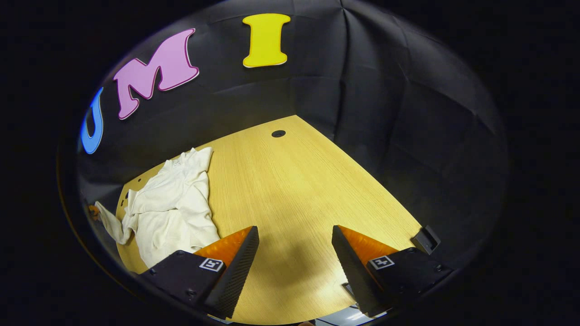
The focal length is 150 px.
The camera depth at the spot at (391, 155) is 57 cm.
When the spot at (301, 225) and the spot at (209, 74) are compared by camera distance, the farther is the spot at (209, 74).
From the lens, the spot at (298, 232) is about 27 cm away.
The distance from the spot at (209, 74) to the spot at (298, 232) is 59 cm.
In camera coordinates, the spot at (379, 146) has a depth of 60 cm.
Ranking the spot at (406, 112) and the spot at (304, 222) by depth, the farther comes out as the spot at (406, 112).
distance from the spot at (379, 146) to the spot at (406, 112) is roughly 24 cm
